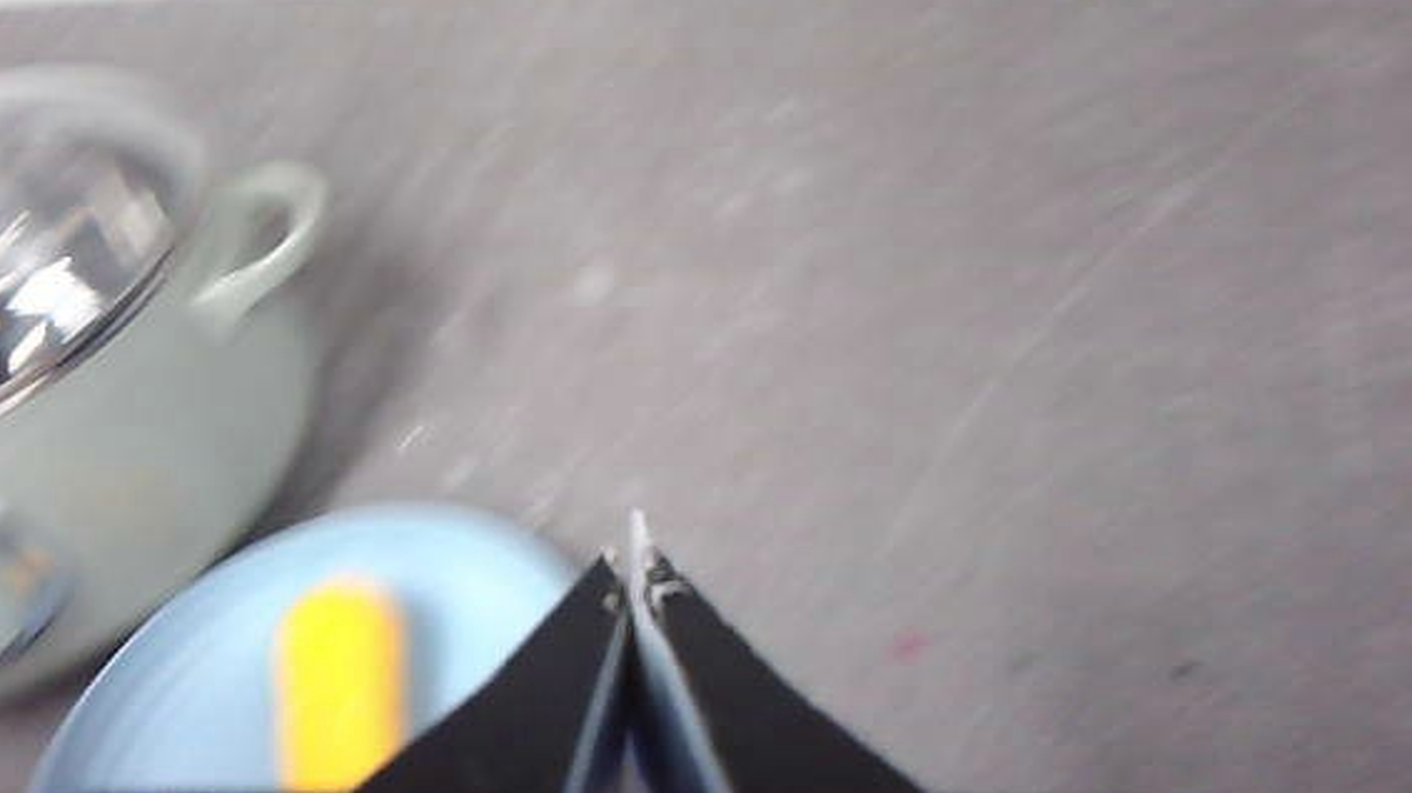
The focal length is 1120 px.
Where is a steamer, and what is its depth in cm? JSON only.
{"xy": [91, 392], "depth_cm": 36.9}
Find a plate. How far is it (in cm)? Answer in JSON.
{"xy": [165, 704], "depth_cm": 41.3}
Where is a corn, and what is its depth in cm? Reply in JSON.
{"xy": [343, 679], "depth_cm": 37.6}
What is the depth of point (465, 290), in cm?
56.6
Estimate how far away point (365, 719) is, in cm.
36.8
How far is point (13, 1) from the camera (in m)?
0.883
